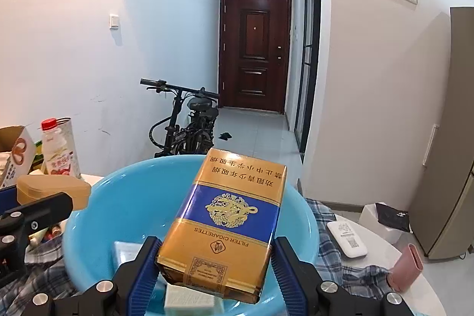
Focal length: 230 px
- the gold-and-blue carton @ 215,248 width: 5.0 cm
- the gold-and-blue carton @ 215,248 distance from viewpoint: 10.7 cm
